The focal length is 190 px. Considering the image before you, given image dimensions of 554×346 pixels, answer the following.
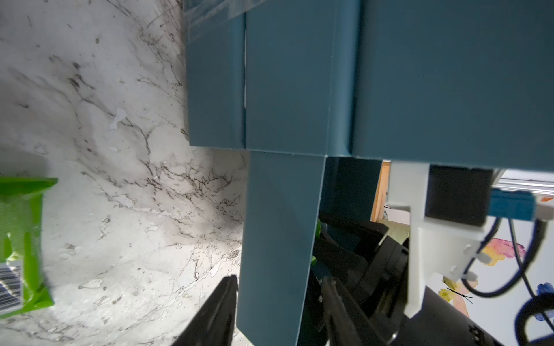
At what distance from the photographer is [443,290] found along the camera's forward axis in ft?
2.127

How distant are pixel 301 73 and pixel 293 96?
1.1cm

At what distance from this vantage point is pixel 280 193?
0.399 feet

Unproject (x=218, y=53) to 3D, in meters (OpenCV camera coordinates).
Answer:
(-0.043, -0.082, 0.137)

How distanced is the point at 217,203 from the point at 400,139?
0.187 meters

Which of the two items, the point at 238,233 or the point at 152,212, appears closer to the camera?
the point at 152,212

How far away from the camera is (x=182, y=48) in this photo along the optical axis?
0.170 metres

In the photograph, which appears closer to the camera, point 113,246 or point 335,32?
point 335,32

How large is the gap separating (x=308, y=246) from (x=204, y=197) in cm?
13.3

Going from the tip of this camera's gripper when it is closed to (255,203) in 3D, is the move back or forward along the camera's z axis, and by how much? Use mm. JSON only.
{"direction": "forward", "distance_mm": 41}

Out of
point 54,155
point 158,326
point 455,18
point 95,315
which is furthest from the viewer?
point 158,326

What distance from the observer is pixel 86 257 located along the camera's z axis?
0.443ft

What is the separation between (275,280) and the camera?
0.425ft

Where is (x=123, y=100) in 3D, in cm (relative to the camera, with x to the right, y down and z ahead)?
(-11.5, -5.3, 14.2)

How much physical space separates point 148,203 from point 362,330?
0.171 metres

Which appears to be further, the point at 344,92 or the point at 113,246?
the point at 113,246

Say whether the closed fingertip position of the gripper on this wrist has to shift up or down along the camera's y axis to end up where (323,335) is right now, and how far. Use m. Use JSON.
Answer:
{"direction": "down", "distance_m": 0.048}

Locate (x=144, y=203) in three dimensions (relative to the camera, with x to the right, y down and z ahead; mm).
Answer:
(-112, 21, 160)

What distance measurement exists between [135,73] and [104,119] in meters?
0.040

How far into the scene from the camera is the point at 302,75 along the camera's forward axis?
0.331ft

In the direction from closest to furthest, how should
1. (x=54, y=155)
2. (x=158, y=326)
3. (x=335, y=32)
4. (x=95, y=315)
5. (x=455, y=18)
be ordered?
(x=455, y=18) < (x=335, y=32) < (x=54, y=155) < (x=95, y=315) < (x=158, y=326)

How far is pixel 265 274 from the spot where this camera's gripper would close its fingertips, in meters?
0.043

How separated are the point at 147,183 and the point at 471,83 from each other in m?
0.201

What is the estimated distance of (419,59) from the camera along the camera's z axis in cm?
7.3

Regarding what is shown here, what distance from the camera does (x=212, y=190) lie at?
210 millimetres

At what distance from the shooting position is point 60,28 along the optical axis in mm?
115

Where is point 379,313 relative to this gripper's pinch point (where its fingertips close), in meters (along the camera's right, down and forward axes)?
(0.053, 0.018, 0.009)
